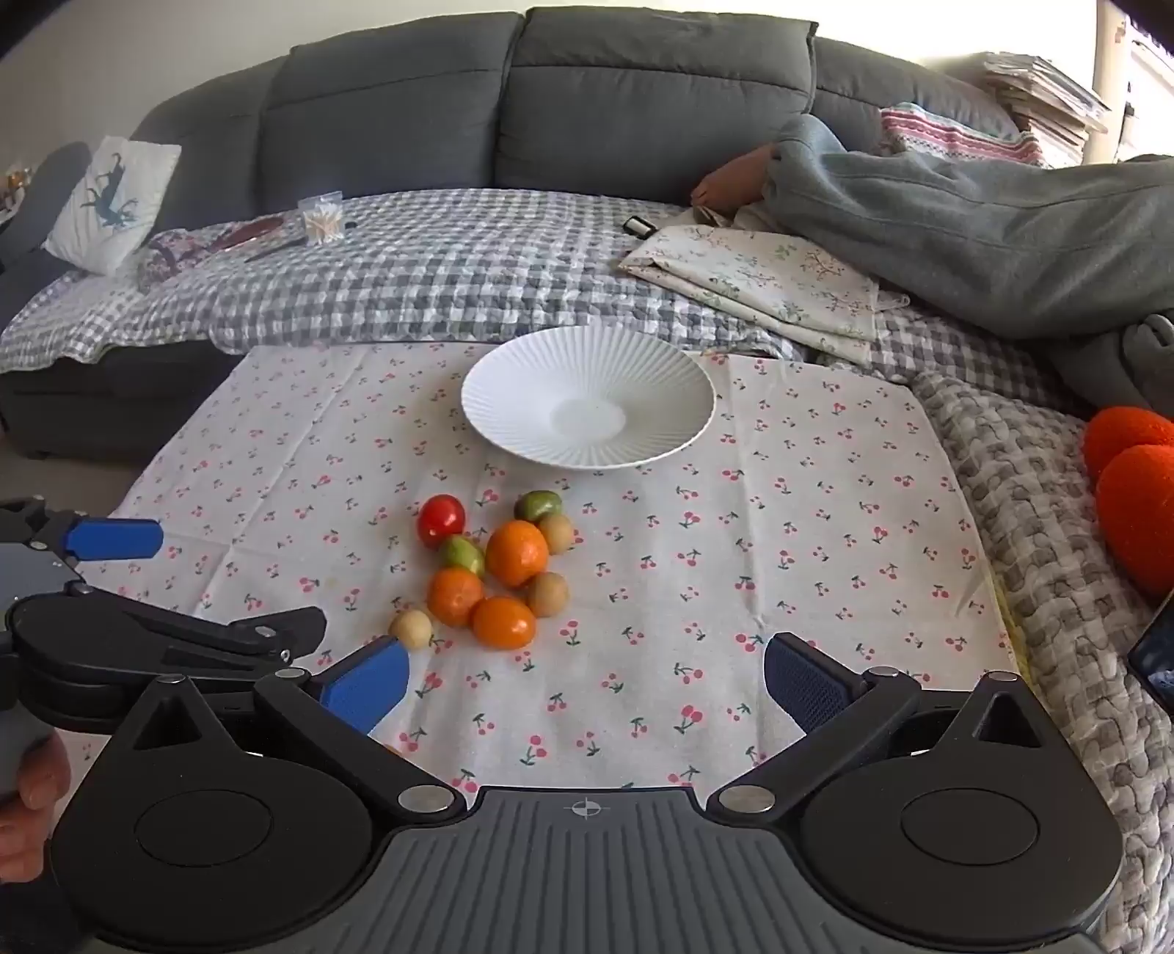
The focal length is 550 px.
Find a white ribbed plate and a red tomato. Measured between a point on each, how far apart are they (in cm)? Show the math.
White ribbed plate: pixel (499, 410), depth ≈ 45.9 cm
Red tomato: pixel (442, 517), depth ≈ 37.1 cm
Offset in the image plane ≈ 9.3 cm
Depth offset = 45.9 - 37.1 = 8.8 cm
Total distance = sqrt(offset in the image plane^2 + depth offset^2) = sqrt(9.3^2 + 8.8^2) = 12.8 cm
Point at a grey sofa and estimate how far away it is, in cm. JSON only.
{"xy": [587, 96], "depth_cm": 81.8}
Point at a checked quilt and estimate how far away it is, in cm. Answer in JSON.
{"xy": [439, 279], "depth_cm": 59.1}
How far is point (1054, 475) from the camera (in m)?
0.354
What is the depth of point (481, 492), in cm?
42.4
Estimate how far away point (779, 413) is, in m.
0.502
